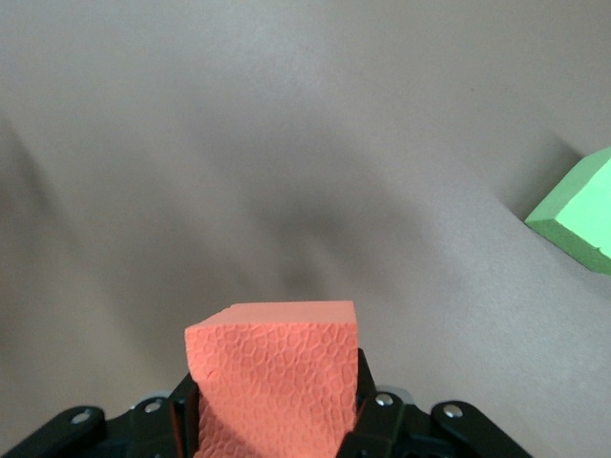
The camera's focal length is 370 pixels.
the green block at pixel column 579, row 215 distance from lens - 0.212 m.
camera range to the spot at column 287, row 368 - 0.123 m.
the spot at column 219, row 196 depth - 0.337 m.
range to the spot at column 269, row 182 - 0.325 m.
depth diff the spot at column 311, row 298 - the spot at column 257, row 323 - 0.189 m.
